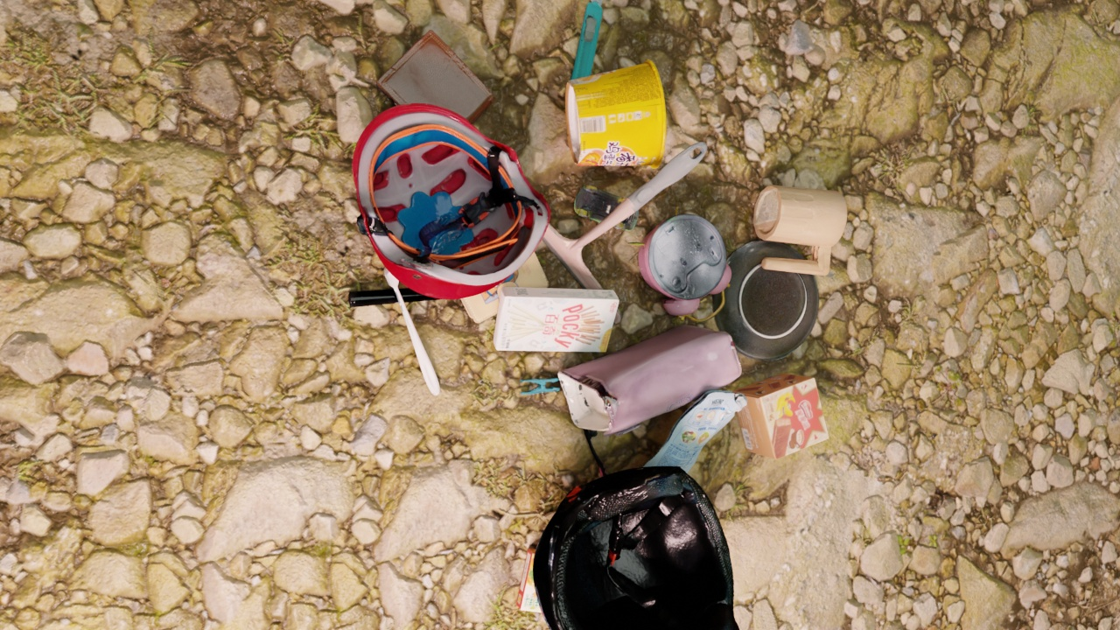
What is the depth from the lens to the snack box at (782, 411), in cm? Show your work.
Edge pixels: (738, 424), (820, 401)
Physical size across the line of sight: about 12.1 cm
Apparent size = sqrt((820 - 738)^2 + (424 - 401)^2) = 85 px
Focal length: about 800 px
Depth = focal length * physical size / apparent size = 800 * 12.1 / 85 = 113.9 cm
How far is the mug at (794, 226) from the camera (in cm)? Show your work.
Edge pixels: (752, 221), (846, 221)
Physical size across the line of sight: about 13.5 cm
Apparent size = 846 - 752 = 94 px
Depth = focal length * physical size / apparent size = 800 * 13.5 / 94 = 114.9 cm
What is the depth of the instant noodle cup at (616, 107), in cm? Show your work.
Edge pixels: (645, 61), (644, 165)
Physical size across the line of sight: about 13.6 cm
Apparent size = sqrt((645 - 644)^2 + (165 - 61)^2) = 104 px
Depth = focal length * physical size / apparent size = 800 * 13.6 / 104 = 104.6 cm
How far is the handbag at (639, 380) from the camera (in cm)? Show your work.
Edge pixels: (568, 410), (733, 347)
Physical size across the line of sight: about 23.2 cm
Apparent size = sqrt((733 - 568)^2 + (410 - 347)^2) = 177 px
Depth = focal length * physical size / apparent size = 800 * 23.2 / 177 = 104.9 cm
